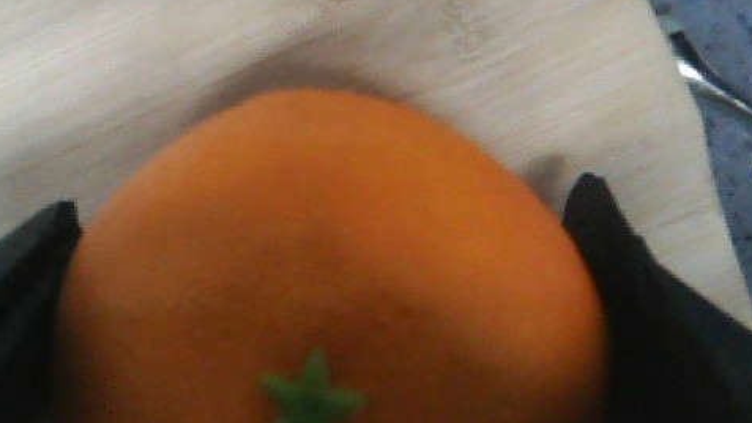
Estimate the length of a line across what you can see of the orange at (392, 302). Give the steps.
Physical size ≈ 6.6 cm
Endpoints: (60, 302), (598, 302)
Size in the image = 598 − 60 = 538 px
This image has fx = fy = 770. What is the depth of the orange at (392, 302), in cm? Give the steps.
Depth = focal length × physical size / size in the image = 770 × 6.6 / 538 = 9.4 cm
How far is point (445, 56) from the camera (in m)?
0.14
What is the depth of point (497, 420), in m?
0.08
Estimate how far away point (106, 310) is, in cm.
8.8
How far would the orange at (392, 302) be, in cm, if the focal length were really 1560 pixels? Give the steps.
Depth = focal length × physical size / size in the image = 1560 × 6.6 / 538 = 19.1 cm
